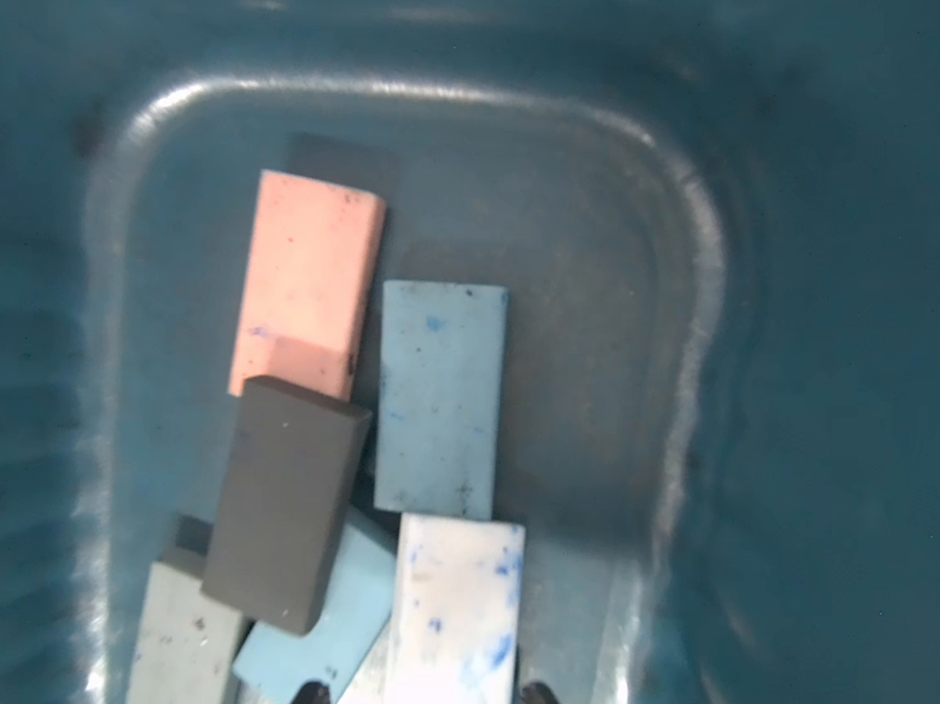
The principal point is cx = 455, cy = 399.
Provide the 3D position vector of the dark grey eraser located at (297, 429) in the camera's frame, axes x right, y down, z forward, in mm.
(-25, 5, 106)

